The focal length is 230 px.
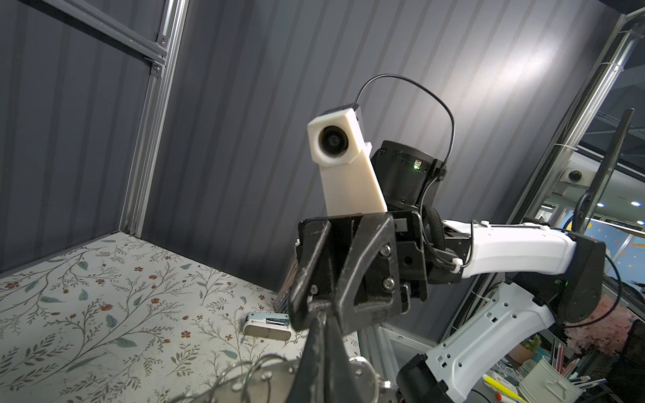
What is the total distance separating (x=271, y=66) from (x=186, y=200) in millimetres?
423

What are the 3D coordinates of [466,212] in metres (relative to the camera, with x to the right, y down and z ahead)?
(0.402, 0.027, 0.634)

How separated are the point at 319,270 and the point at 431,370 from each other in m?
0.350

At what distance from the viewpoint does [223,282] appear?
1.961 ft

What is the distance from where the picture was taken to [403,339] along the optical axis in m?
0.679

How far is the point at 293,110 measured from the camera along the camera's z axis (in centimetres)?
59.9

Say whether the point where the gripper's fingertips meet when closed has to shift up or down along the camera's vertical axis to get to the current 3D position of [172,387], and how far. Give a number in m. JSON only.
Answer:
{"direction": "down", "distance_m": 0.219}

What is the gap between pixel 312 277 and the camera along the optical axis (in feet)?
0.437

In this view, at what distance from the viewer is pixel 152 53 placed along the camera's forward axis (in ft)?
1.737

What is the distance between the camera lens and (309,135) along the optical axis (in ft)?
0.551

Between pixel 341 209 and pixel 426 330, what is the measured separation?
72.9 centimetres

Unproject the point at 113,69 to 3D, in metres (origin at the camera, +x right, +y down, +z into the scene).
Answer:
(-0.446, -0.264, 0.481)

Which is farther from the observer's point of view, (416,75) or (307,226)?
(416,75)

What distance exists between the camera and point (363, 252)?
0.133 metres

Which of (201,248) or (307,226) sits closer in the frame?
(307,226)

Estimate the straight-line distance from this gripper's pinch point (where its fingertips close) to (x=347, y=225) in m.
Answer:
0.091

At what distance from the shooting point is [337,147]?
0.550 ft

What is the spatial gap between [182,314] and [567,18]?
3.526 feet

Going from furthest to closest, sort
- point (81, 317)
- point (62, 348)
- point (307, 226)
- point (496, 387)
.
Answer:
point (496, 387) > point (81, 317) > point (62, 348) > point (307, 226)

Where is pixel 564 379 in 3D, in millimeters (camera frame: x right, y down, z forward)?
(637, 439, 595)

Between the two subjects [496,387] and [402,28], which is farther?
[496,387]

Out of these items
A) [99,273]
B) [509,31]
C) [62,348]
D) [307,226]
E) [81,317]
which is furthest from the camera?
[509,31]

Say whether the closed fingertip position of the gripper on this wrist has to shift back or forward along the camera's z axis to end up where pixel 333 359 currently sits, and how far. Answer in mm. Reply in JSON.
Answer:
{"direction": "back", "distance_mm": 24}

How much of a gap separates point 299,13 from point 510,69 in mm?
540

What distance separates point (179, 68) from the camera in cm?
59.2

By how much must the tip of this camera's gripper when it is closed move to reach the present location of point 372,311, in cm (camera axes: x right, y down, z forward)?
(3.0, 1.0, 4.0)

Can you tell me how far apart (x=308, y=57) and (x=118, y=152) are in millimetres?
524
